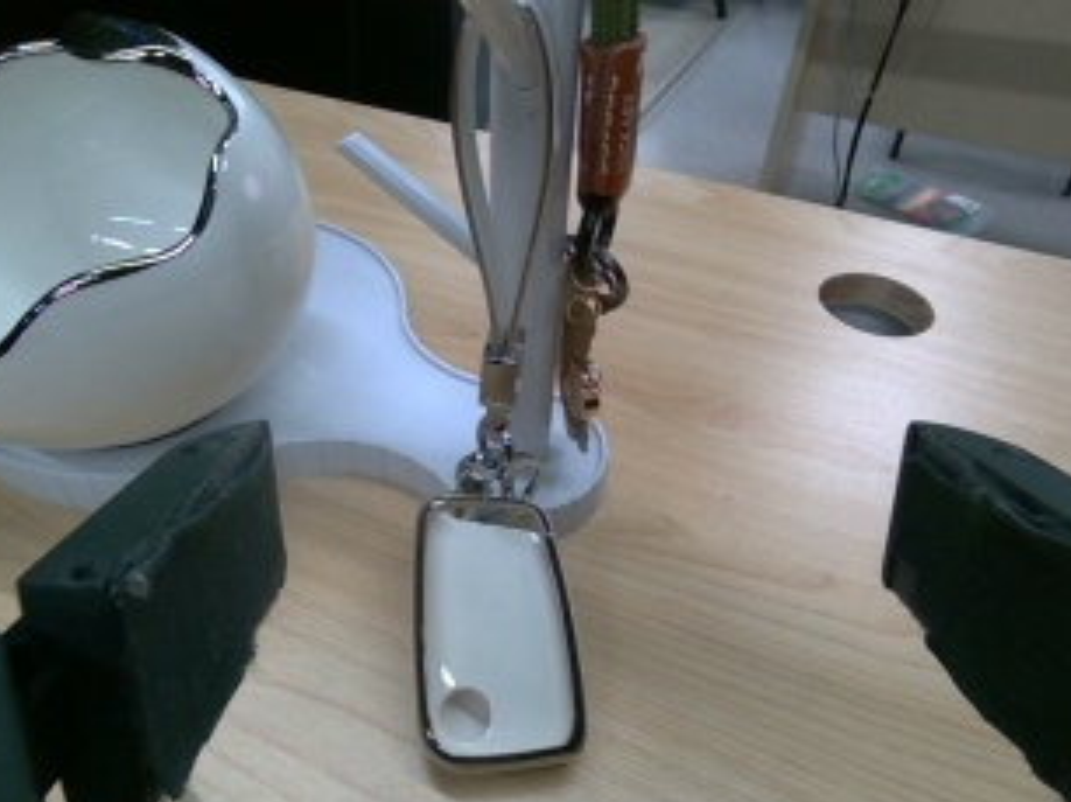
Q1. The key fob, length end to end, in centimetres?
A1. I'd guess 6.1 cm.

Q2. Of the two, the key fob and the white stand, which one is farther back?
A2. I think the white stand.

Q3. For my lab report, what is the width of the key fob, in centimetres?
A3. Something like 3.8 cm.

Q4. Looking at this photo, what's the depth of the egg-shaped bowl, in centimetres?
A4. 26.7 cm, roughly.

